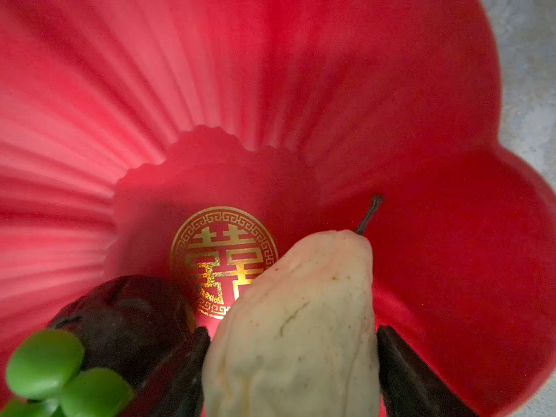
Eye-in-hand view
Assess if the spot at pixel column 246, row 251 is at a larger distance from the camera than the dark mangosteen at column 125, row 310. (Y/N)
Y.
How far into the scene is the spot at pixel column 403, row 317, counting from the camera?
Around 10.4 cm.
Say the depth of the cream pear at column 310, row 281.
Around 8.1 cm.
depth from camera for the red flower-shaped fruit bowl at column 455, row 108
Around 6.7 cm.
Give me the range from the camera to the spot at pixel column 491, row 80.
Around 6.0 cm.
